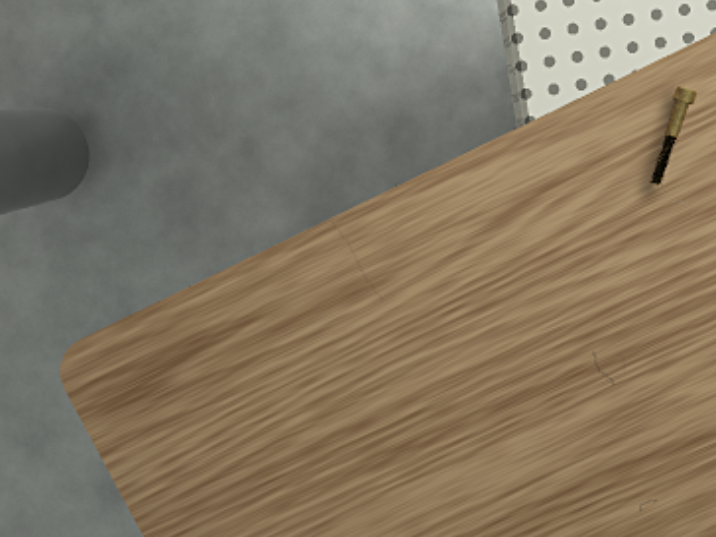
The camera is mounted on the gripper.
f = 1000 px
> camera to the bolt seen at (673,130) distance pls
I need it in m. Answer in a sentence.
The bolt seen at (673,130) has a depth from the camera of 0.286 meters.
> Hey, which is nearer the camera, the spot at (24,382) or the spot at (414,274)? Answer in a sentence.
Of the spot at (24,382) and the spot at (414,274), nearest the camera position is the spot at (414,274).
> Find the distance between the spot at (630,144) and the camera. I need it in m. Answer in a sentence.
The distance between the camera and the spot at (630,144) comes out to 0.293 meters.
> Pick the nearer of the spot at (695,435) and the spot at (30,337). Answer in a sentence.
For the spot at (695,435) versus the spot at (30,337), closer to the camera is the spot at (695,435).
